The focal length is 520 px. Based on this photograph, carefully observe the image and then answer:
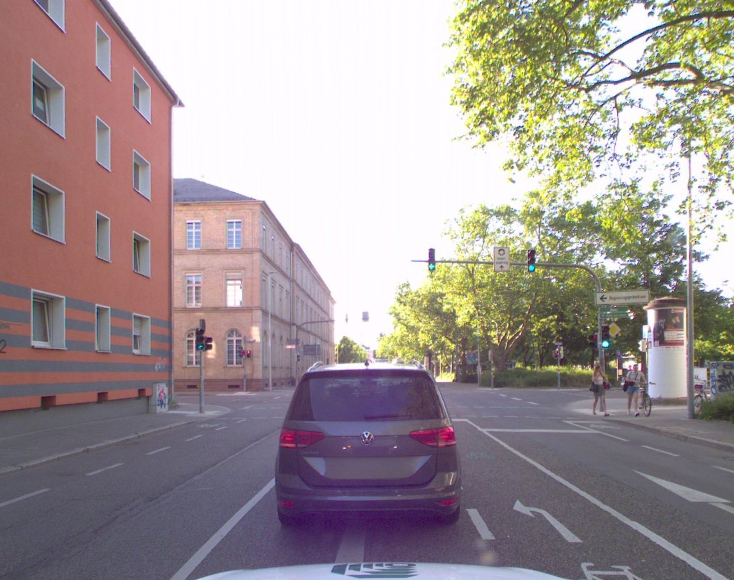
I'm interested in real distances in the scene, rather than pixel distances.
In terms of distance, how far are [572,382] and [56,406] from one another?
35.5m

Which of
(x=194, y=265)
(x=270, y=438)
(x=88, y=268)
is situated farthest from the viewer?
(x=194, y=265)

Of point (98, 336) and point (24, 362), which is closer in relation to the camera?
point (24, 362)

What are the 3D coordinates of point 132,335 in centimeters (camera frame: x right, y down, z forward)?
(-784, 155, 1719)

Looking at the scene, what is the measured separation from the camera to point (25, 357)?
1198cm

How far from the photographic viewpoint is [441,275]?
136ft

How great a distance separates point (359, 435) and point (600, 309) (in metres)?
16.8

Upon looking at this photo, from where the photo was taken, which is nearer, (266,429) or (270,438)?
(270,438)

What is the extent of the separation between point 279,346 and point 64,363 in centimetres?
3089

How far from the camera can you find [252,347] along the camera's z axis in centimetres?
3709

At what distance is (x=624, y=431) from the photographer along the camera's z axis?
12.8 metres

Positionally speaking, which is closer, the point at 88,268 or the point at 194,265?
the point at 88,268

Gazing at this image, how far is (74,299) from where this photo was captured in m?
14.1

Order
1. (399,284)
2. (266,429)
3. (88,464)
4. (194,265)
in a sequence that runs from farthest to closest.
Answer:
(399,284) > (194,265) > (266,429) > (88,464)

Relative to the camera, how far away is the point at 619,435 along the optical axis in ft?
38.8

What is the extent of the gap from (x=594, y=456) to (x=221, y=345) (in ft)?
104

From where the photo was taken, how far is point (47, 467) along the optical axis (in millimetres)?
8494

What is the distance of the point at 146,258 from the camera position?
744 inches

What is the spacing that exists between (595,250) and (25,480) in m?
38.6

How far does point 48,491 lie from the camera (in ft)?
21.2

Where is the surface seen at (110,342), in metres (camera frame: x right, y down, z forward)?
(-7.91, 1.63, 15.85)

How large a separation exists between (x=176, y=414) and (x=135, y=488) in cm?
1204

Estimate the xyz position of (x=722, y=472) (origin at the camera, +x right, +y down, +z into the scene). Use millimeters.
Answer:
(5453, 2756, 7615)
